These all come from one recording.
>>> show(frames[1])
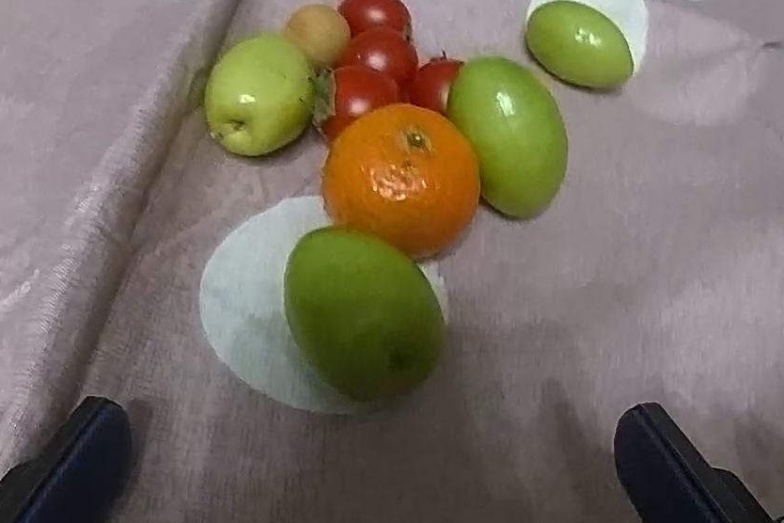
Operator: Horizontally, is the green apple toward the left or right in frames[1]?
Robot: Left.
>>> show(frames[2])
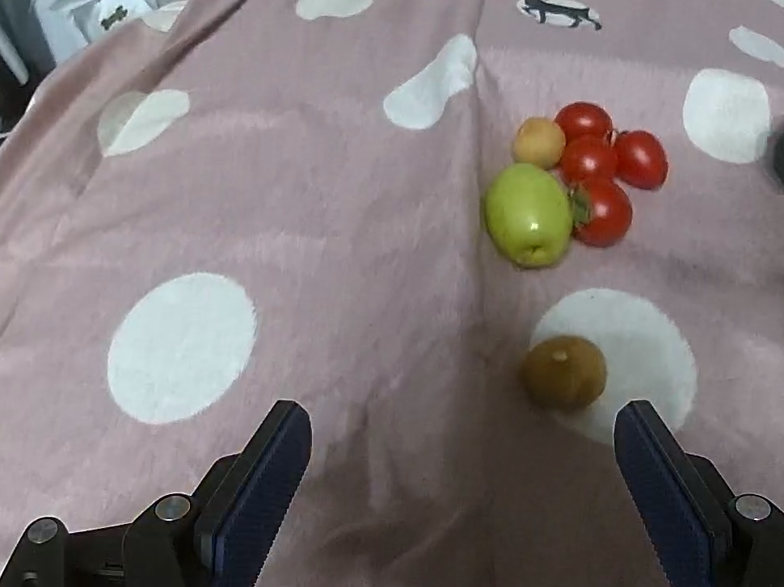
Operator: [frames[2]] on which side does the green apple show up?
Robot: Right.
